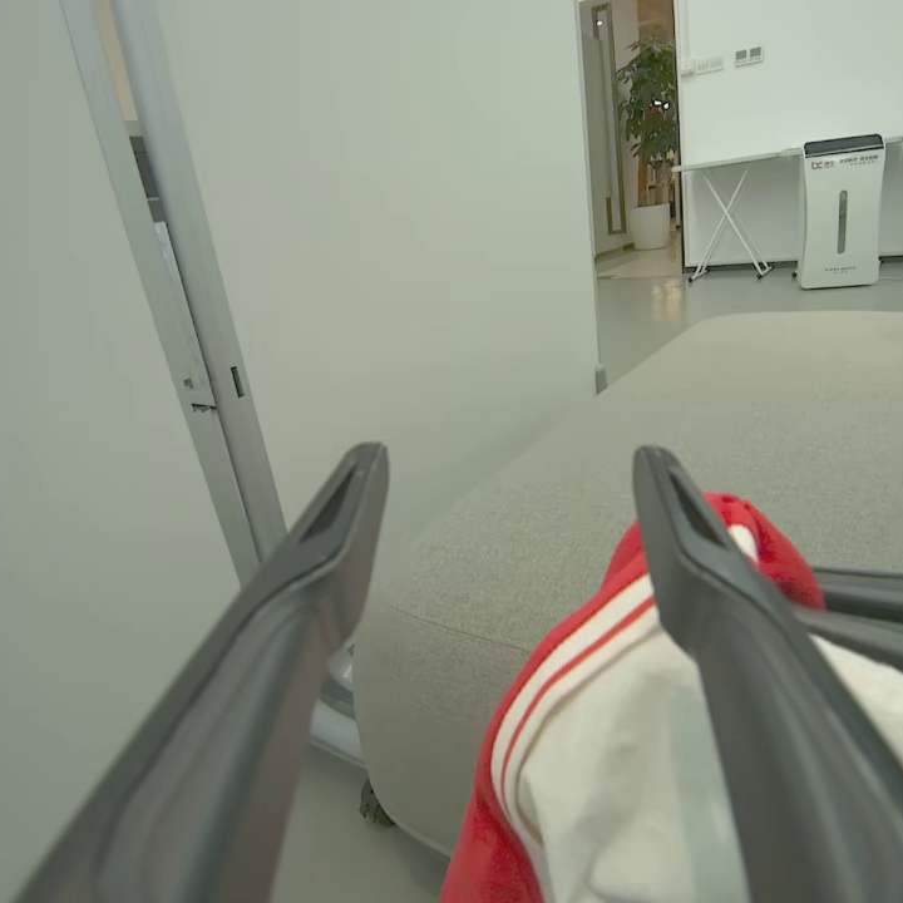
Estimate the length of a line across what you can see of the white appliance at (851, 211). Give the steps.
True size ≈ 34.2 cm
Edge pixels: (804, 210), (879, 212)
Size in pixels = sqrt((879 - 804)^2 + (212 - 210)^2) = 75 px
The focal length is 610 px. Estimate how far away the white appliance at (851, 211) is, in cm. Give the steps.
Distance from the camera = focal length * true size / size in pixels = 610 * 34.2 / 75 = 278.2 cm
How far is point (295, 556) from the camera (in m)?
0.08
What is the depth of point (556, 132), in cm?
121.5
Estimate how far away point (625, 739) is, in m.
0.12
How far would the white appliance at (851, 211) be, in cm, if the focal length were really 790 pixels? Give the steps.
Distance from the camera = focal length * true size / size in pixels = 790 * 34.2 / 75 = 360.2 cm
